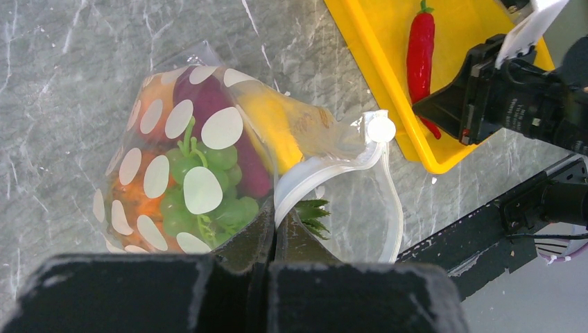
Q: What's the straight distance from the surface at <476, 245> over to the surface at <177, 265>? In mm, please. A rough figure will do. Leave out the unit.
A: 520
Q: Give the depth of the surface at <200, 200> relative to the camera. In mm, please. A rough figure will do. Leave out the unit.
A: 174
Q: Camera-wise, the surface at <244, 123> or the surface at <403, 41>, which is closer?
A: surface at <244, 123>
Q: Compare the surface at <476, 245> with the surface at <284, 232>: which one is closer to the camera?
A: surface at <284, 232>
